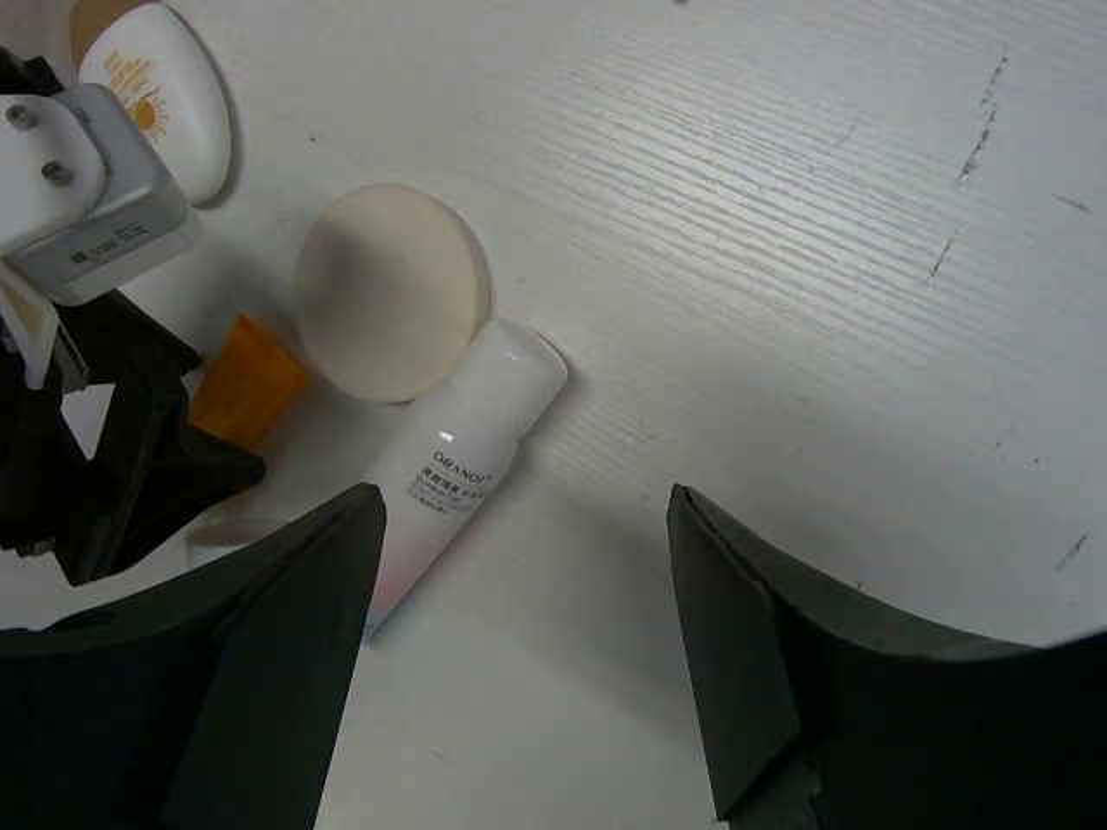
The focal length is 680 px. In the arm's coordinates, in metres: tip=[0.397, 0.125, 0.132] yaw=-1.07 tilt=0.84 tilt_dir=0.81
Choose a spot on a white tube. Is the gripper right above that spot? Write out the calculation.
White tube: at (457, 457)
Spot straight below the gripper: (636, 442)
Offset right in the image ≈ -0.057 m
Offset up in the image ≈ -0.003 m
Image right, in the arm's axes = (cos(yaw), sin(yaw)) = (cos(-1.07), sin(-1.07)) = (0.480, -0.877)
Image up, in the arm's axes = (-sin(yaw), cos(yaw)) = (0.877, 0.480)
Move = offset right × image right + offset up × image up = -0.057 × (0.480, -0.877) + (-0.003) × (0.877, 0.480) = (-0.030, 0.049) m
Target = tip + move = (0.397, 0.125) + (-0.030, 0.049) = (0.367, 0.174) m
Length of the move = √((-0.030)² + 0.049²) = 0.057 m
Lined up (within 0.02 m)? 0.057 ≥ 0.02, so no
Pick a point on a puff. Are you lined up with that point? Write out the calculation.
Puff: at (390, 296)
Spot straight below the gripper: (636, 442)
Offset right in the image ≈ -0.099 m
Offset up in the image ≈ 0.056 m
Image right, in the arm's axes = (cos(yaw), sin(yaw)) = (cos(-1.07), sin(-1.07)) = (0.480, -0.877)
Image up, in the arm's axes = (-sin(yaw), cos(yaw)) = (0.877, 0.480)
Move = offset right × image right + offset up × image up = -0.099 × (0.480, -0.877) + 0.056 × (0.877, 0.480) = (0.002, 0.114) m
Target = tip + move = (0.397, 0.125) + (0.002, 0.114) = (0.399, 0.239) m
Length of the move = √(0.002² + 0.114²) = 0.114 m
Lined up (within 0.02 m)? 0.114 ≥ 0.02, so no
